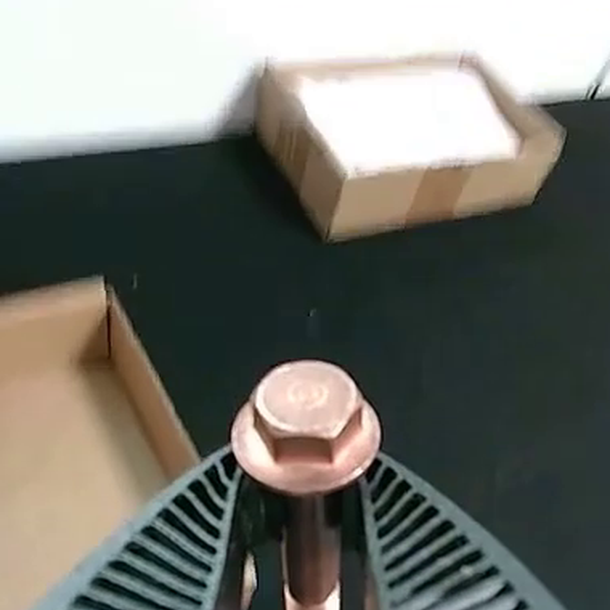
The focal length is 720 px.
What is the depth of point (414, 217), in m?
0.496
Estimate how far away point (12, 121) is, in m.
0.422
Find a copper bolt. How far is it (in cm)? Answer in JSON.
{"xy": [307, 431], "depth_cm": 10.6}
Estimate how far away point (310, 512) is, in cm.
11.6
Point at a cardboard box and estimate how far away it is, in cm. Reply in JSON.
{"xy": [345, 206], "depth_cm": 45.1}
